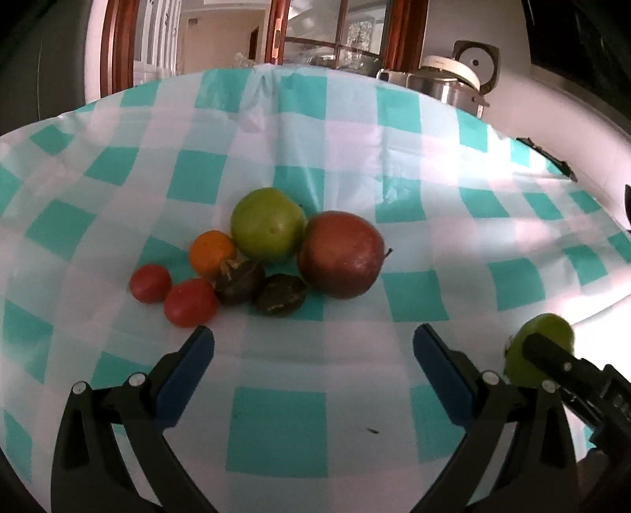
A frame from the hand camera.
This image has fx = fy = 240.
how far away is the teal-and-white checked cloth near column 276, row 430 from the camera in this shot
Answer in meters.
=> 0.11 m.
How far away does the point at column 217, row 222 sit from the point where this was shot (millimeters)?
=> 216 mm.
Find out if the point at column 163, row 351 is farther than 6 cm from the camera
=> Yes.
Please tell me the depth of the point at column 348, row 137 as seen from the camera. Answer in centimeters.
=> 23 cm.
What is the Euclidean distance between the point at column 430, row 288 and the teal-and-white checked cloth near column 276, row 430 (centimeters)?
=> 17 cm.
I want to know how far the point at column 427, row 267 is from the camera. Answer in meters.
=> 0.22 m.
